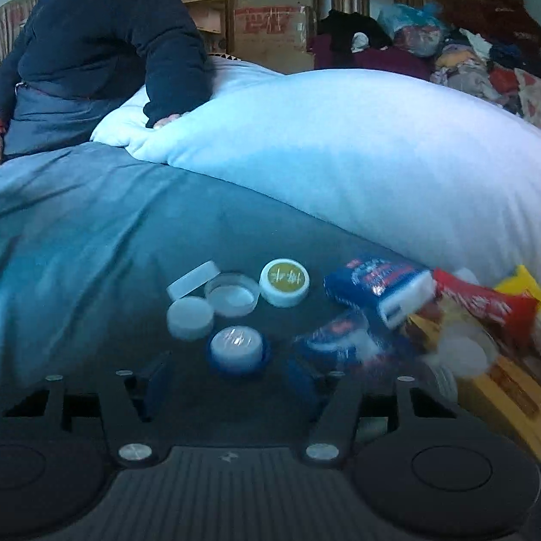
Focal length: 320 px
The breadth of the yellow-topped jar at 285,280 is about 41 mm.
A grasp on the blue-rimmed jar at 238,348 requires a jaw opening of about 41 mm.
The blue-rimmed jar at 238,348 has a depth from the camera of 189 mm.
Relative to the camera, the yellow-topped jar at 285,280 sits at a depth of 248 mm.
